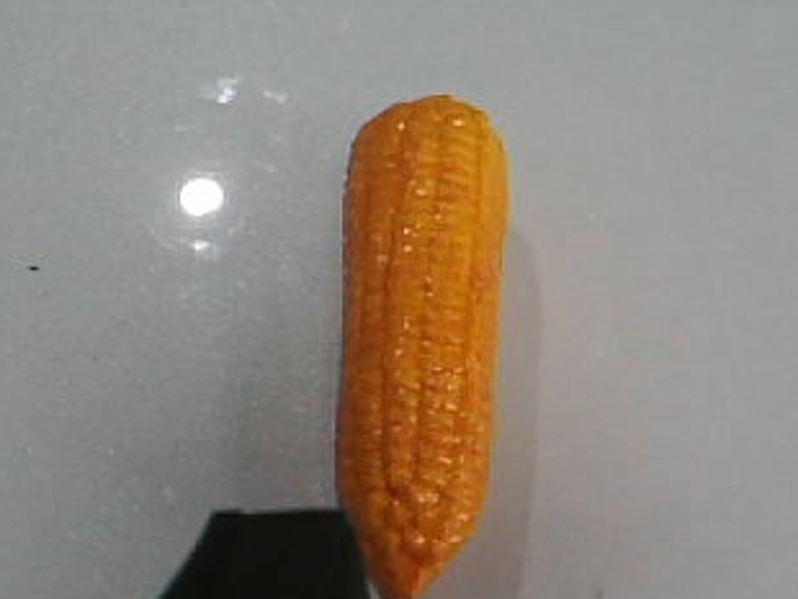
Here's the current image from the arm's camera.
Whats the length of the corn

close to 13.3 cm

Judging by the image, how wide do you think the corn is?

That'd be about 3.9 cm.

